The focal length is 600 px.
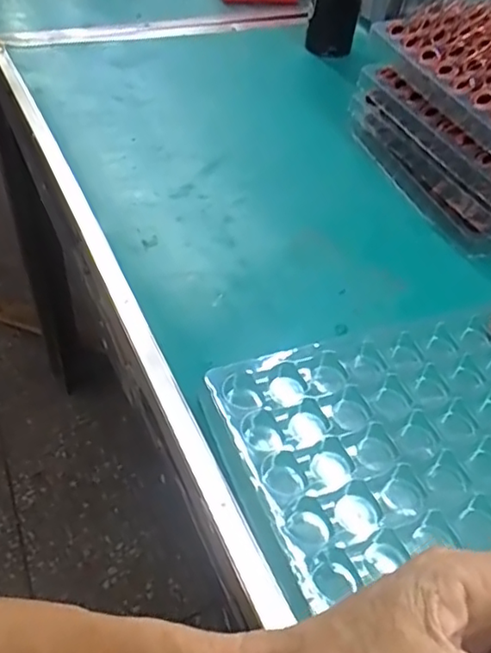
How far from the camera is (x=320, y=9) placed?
0.89m

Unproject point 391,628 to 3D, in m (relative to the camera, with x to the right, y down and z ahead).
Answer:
(0.049, 0.102, 0.203)

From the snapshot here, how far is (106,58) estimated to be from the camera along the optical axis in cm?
80.9

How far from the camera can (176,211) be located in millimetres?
588

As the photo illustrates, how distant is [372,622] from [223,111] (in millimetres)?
659

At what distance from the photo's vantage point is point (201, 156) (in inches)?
26.10

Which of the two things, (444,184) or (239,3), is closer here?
(444,184)

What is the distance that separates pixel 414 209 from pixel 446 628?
1.646 ft

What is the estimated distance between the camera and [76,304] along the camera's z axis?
113.1 centimetres

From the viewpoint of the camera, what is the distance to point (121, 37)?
877 mm

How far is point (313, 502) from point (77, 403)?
100.0 centimetres

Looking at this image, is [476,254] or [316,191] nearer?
[476,254]

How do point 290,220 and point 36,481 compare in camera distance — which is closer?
point 290,220

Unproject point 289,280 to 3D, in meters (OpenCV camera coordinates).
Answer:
(0.039, -0.040, 0.530)

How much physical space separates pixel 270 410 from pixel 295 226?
255 millimetres

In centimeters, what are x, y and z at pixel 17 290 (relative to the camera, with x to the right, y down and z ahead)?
(-56.9, -9.0, 149.8)

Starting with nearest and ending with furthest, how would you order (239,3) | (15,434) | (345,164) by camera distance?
(345,164) → (239,3) → (15,434)

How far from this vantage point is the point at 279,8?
3.422 ft

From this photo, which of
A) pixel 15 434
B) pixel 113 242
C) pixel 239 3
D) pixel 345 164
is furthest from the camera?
pixel 15 434

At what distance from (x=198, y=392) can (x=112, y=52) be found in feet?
1.99

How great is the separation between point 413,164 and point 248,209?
19.8 centimetres

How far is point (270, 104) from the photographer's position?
0.81 m

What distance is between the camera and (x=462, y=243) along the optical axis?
57.4cm
